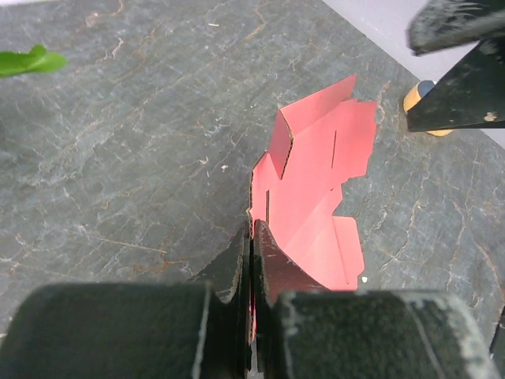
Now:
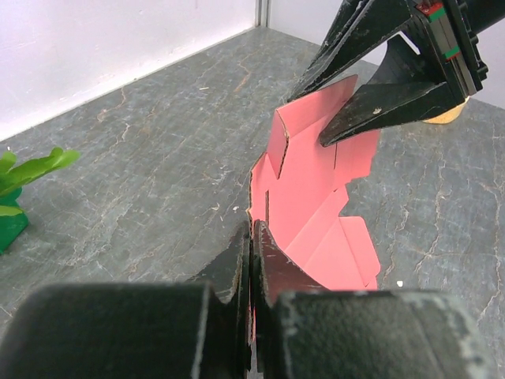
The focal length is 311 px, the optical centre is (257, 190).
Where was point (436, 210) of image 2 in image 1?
[411, 218]
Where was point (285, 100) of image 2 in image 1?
[295, 66]
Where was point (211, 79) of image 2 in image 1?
[223, 16]
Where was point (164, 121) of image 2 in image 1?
[163, 49]
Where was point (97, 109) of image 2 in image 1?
[87, 9]
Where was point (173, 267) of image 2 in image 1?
[148, 213]
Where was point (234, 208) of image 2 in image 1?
[223, 167]
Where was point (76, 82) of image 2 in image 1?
out of view
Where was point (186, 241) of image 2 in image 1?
[167, 189]
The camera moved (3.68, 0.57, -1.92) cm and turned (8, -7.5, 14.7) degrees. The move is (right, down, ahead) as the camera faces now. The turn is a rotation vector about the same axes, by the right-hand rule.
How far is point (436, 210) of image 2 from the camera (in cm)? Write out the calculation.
Same point in image 1: (411, 218)
Lens distortion: small
With the camera's turn undone = (411, 218) rotated by (-8, 7.5, -14.7) degrees = (476, 216)
Shift in x = 476 - 436 = 40 px
Pixels from centre = 476 - 257 = 219 px
Depth = (focal length * move right - pixels from centre * move ahead) / shift = (311 * 3.68 - 219 * (-1.92)) / 40 = (1144.48 - (-420.48)) / 40 = 1564.96 / 40 = 39.1 cm
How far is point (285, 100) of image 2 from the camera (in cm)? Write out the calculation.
Same point in image 1: (295, 66)
Lens distortion: small
With the camera's turn undone = (295, 66) rotated by (-8, 7.5, -14.7) degrees = (307, 101)
Shift in x = 307 - 285 = 22 px
Pixels from centre = 307 - 257 = 50 px
Depth = (focal length * move right - pixels from centre * move ahead) / shift = (311 * 3.68 - 50 * (-1.92)) / 22 = (1144.48 - (-96)) / 22 = 1240.48 / 22 = 56.4 cm
